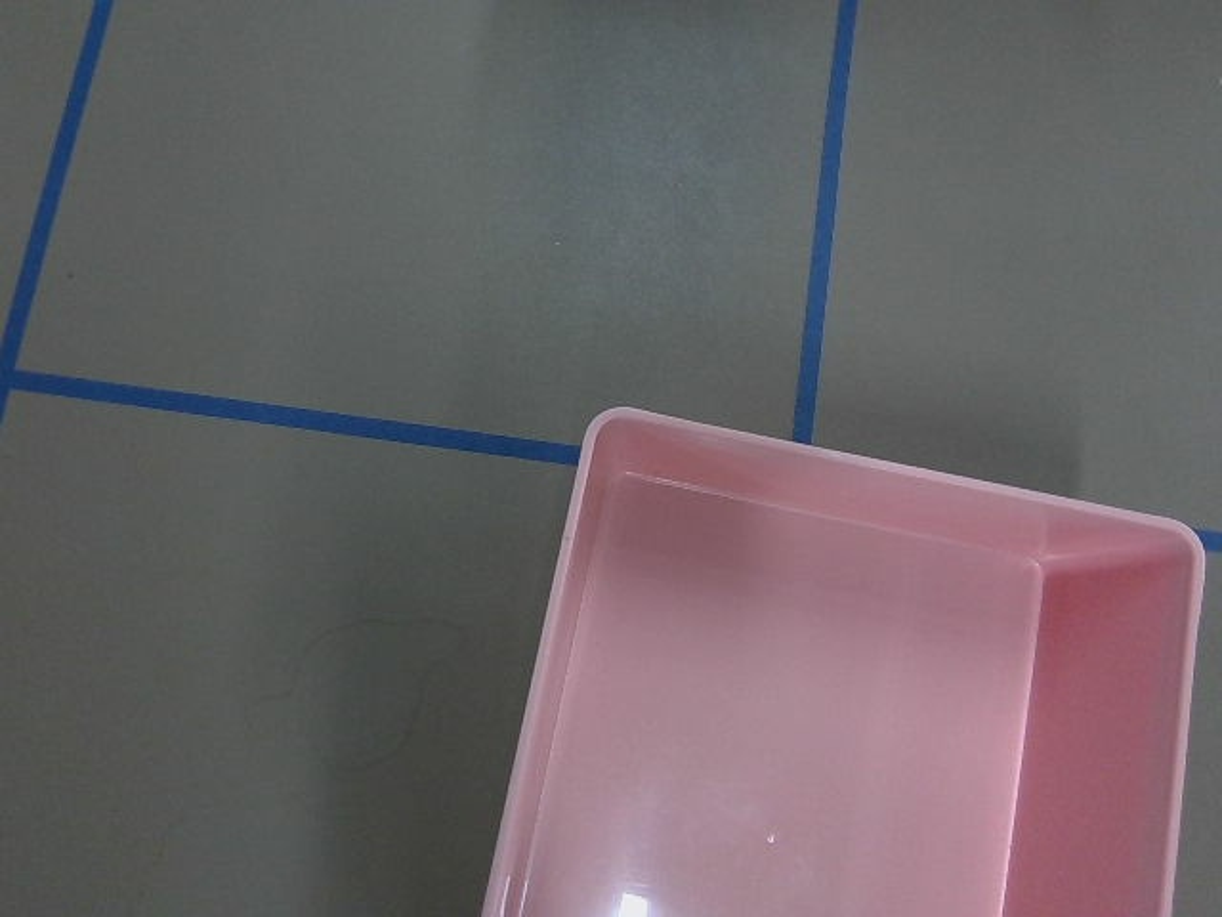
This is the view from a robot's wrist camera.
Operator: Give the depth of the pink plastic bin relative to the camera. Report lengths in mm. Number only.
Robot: 426
